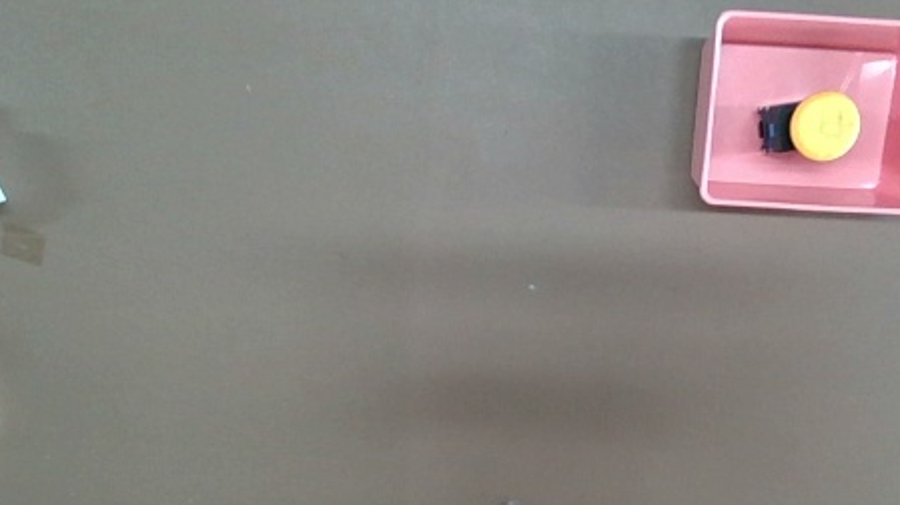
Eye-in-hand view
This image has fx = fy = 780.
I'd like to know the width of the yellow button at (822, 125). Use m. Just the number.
0.039
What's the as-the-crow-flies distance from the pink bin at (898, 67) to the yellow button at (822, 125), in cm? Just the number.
11.6
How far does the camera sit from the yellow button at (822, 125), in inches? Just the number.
17.2
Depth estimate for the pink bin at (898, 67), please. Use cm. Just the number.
50.6
